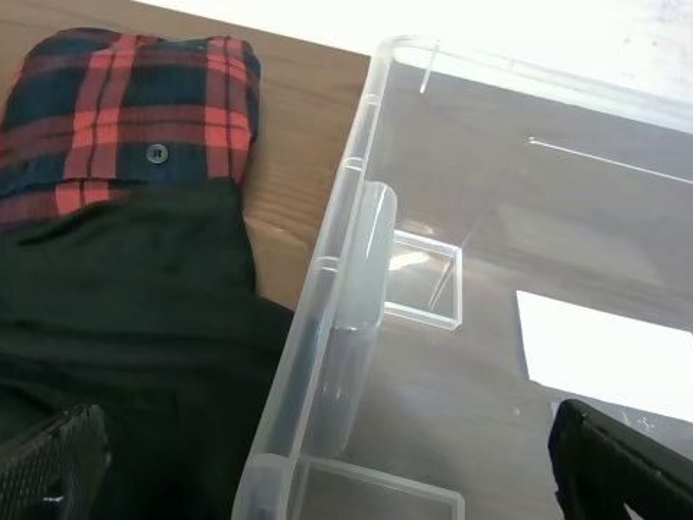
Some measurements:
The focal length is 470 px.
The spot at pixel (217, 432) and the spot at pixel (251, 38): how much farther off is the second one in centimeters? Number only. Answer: 34.1
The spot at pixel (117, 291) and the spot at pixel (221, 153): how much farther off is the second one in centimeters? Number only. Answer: 5.5
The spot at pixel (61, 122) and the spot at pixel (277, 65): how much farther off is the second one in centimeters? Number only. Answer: 23.5
